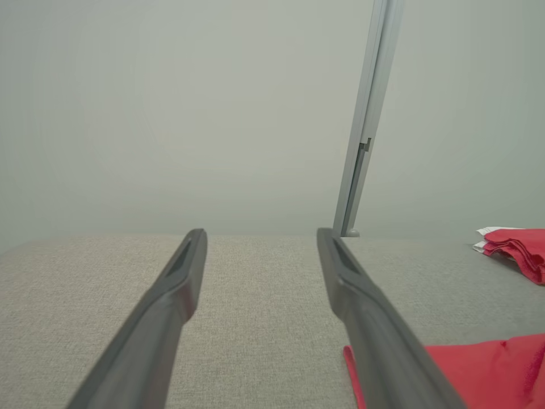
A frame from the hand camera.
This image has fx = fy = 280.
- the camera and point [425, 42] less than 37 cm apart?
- no
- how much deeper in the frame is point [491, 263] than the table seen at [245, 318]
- 15.3 cm
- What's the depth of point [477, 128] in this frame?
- 75.0 cm
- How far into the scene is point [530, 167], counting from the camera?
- 80.3 cm
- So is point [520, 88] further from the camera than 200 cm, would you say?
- no
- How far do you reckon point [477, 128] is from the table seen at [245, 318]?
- 81.6 cm
